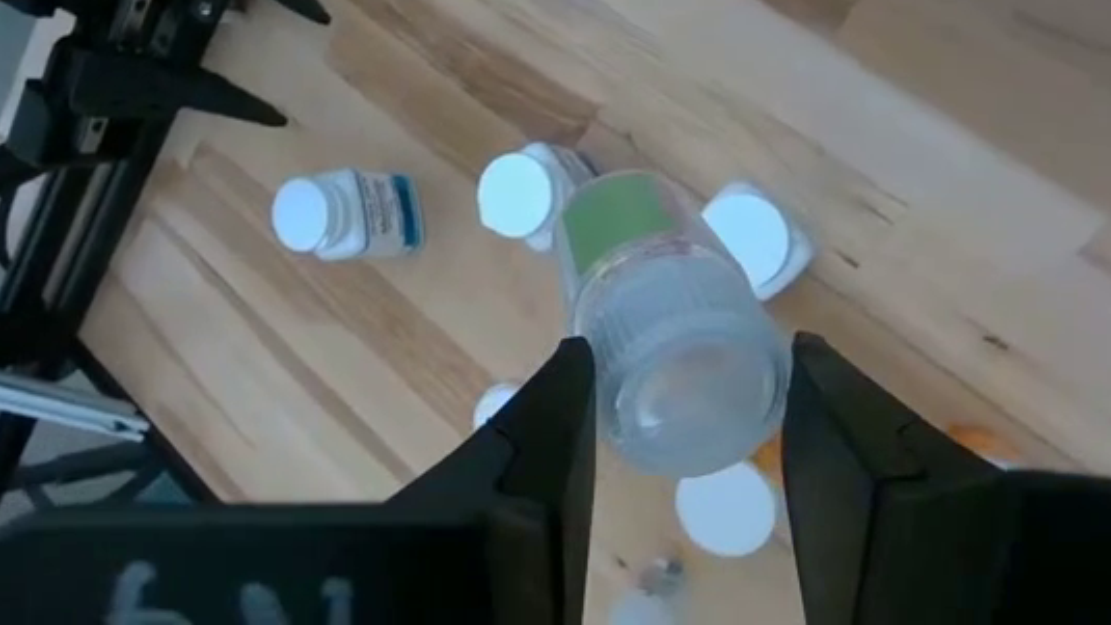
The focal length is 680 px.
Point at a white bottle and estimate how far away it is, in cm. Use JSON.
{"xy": [345, 210], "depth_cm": 36.3}
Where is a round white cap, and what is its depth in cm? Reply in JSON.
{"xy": [516, 189], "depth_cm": 31.0}
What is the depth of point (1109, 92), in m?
0.295
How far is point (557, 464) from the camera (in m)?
0.069
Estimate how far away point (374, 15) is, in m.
0.437
